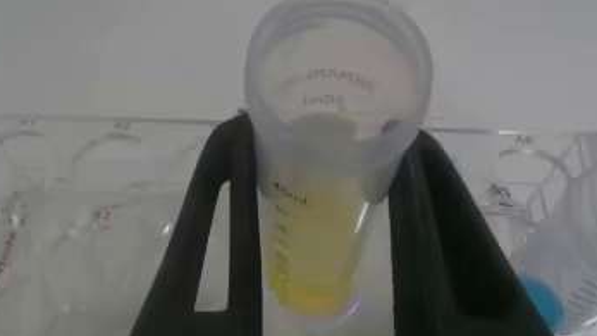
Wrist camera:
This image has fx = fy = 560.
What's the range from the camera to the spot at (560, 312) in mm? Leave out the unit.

163

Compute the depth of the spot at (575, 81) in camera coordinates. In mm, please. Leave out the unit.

308

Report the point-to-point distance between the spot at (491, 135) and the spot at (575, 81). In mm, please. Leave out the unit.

63

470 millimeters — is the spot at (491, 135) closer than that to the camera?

Yes.

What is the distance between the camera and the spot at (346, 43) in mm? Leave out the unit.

113

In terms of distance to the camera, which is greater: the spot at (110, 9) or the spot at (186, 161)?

spot at (110, 9)

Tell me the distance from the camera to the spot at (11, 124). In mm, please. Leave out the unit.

288

